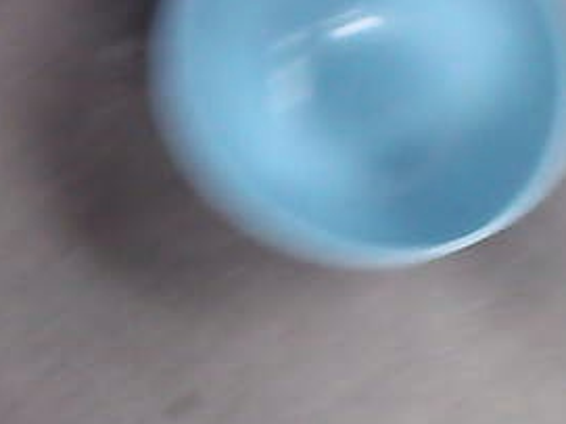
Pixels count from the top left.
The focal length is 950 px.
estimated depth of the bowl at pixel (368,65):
319 millimeters
